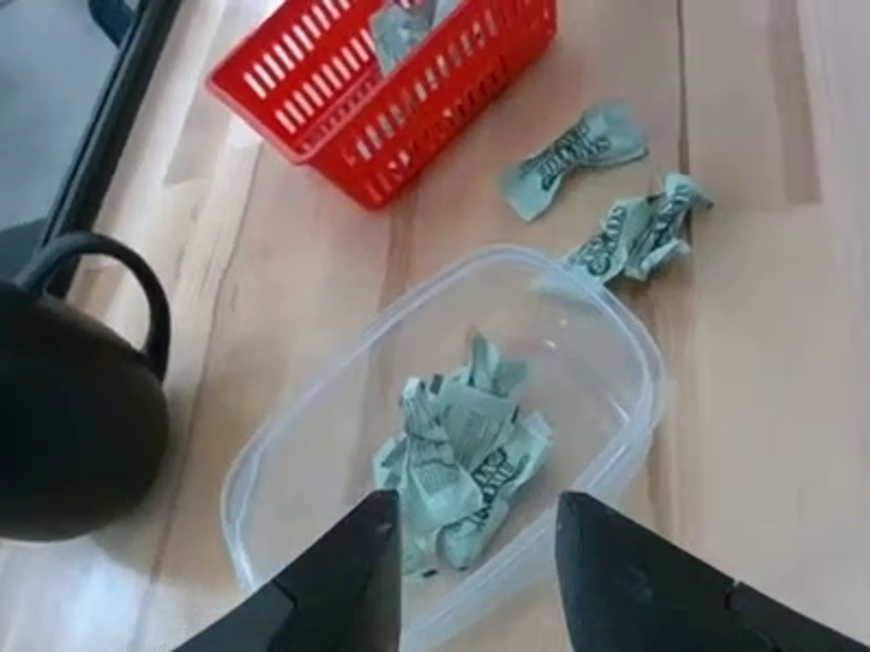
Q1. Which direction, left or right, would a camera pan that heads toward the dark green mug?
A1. Left

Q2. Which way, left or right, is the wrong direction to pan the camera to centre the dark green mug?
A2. Right

